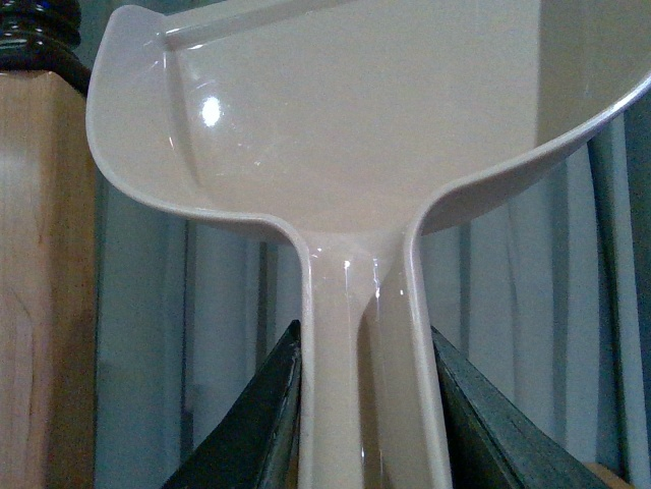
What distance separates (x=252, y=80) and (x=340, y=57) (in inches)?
1.89

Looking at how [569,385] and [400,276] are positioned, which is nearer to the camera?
[400,276]

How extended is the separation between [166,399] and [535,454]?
678mm

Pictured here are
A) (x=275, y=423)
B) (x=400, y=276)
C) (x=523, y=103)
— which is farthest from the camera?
(x=523, y=103)

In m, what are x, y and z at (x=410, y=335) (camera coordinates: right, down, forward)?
(0.017, 0.017, 0.081)

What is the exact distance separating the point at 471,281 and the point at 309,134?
561 mm

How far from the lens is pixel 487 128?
0.566 feet

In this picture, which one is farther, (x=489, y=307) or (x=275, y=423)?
(x=489, y=307)

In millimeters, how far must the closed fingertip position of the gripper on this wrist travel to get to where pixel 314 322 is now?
18

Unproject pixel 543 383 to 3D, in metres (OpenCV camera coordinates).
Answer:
(0.374, 0.228, 0.689)

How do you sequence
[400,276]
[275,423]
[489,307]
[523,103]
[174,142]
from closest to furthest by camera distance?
[275,423]
[400,276]
[523,103]
[174,142]
[489,307]

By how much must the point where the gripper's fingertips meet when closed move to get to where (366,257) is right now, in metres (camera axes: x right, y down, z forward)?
(0.002, -0.020, 0.002)

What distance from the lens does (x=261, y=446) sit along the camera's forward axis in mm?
64

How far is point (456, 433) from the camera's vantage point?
0.073 m

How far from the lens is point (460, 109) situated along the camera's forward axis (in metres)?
0.179

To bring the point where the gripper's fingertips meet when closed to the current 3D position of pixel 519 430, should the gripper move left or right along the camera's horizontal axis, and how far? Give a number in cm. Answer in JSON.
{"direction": "right", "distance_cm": 2.3}

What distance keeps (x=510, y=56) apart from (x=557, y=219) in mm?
621

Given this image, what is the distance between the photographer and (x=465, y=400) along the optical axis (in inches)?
2.79

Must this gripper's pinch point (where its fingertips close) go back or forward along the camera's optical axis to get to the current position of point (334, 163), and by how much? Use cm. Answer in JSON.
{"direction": "forward", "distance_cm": 8.9}

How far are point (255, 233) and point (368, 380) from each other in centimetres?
5.1

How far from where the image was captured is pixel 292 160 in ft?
0.647

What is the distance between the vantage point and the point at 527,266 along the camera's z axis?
0.698 metres

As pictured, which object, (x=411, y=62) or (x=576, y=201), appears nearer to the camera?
(x=411, y=62)

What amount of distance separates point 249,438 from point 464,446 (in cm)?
3.7

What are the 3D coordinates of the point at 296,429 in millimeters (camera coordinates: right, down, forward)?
(-6, 35, 80)

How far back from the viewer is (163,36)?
0.226 metres

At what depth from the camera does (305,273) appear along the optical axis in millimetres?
95
